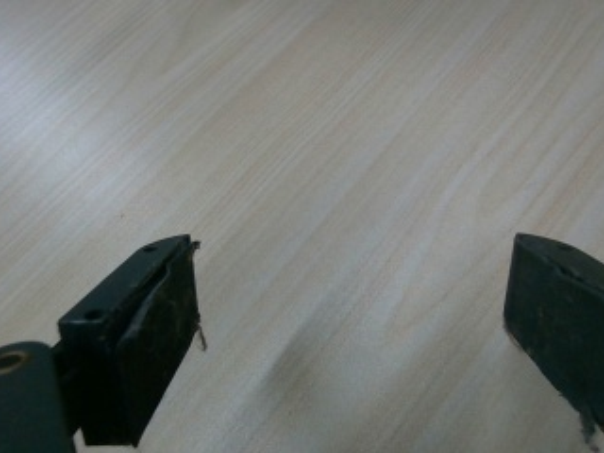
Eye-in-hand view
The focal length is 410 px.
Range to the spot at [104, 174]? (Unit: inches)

7.5 inches

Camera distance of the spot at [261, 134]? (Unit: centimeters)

17.6 centimeters

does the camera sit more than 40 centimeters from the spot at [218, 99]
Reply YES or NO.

NO

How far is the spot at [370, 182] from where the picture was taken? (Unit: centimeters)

15.0 centimeters

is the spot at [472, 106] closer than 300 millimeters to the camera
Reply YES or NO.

YES

